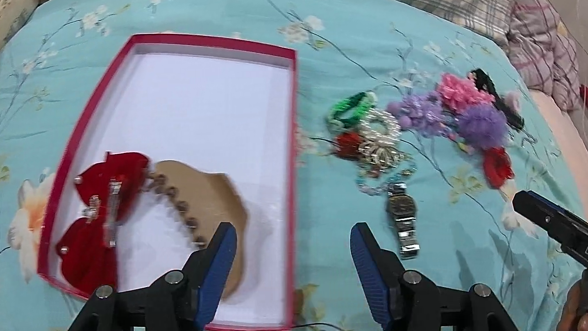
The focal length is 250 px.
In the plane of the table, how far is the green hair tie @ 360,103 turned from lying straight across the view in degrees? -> 51
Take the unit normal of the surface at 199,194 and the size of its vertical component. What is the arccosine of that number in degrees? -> 7
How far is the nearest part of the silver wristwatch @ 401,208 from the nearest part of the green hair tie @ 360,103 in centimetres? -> 7
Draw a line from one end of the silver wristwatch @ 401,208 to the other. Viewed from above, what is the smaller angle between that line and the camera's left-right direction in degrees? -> 85
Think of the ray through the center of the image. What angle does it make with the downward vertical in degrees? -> 31
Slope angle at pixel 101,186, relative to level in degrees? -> 21
